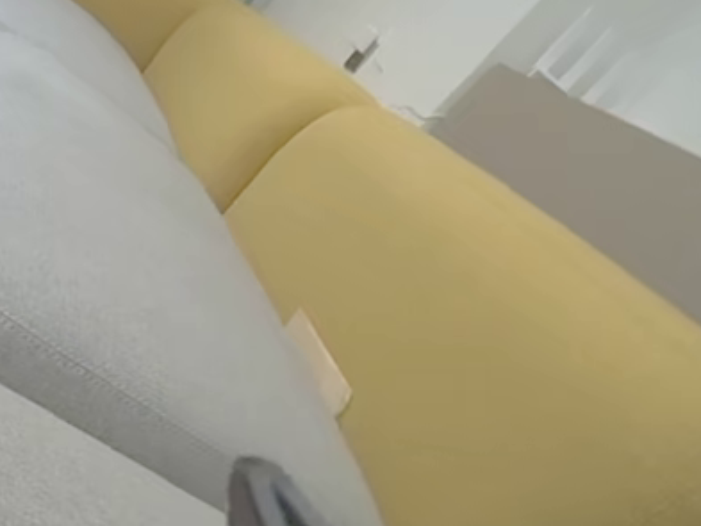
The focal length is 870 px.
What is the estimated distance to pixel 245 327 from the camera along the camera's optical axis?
3.244ft

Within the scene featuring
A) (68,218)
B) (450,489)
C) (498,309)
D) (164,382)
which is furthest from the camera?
(498,309)

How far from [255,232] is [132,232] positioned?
0.702 meters

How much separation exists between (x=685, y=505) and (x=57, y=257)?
1.880 ft

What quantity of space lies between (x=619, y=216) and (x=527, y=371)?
1.981 feet

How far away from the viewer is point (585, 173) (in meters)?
1.664

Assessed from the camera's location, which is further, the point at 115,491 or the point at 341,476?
the point at 341,476

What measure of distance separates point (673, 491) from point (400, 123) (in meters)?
0.946

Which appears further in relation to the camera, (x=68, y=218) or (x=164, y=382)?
(x=68, y=218)

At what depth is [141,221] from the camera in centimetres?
99.1

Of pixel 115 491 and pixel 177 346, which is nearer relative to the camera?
pixel 115 491

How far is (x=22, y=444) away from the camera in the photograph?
40.3 cm

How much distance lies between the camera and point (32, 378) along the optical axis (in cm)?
63.0

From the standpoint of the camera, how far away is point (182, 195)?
4.374 feet

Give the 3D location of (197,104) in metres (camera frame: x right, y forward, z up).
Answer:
(-0.362, 2.173, 0.383)

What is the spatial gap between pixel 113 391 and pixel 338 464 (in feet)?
1.020

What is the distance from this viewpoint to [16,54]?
1353mm

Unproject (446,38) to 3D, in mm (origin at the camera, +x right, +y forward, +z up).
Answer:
(196, 2263, 502)

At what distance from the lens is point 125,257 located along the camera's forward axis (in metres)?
0.838

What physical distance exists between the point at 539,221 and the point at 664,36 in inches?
42.00

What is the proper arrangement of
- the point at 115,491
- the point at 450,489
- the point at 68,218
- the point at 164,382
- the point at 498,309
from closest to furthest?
1. the point at 115,491
2. the point at 164,382
3. the point at 68,218
4. the point at 450,489
5. the point at 498,309

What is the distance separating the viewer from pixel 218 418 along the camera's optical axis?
0.751 meters

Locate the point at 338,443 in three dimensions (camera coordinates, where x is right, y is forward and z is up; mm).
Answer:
(-10, 967, -192)
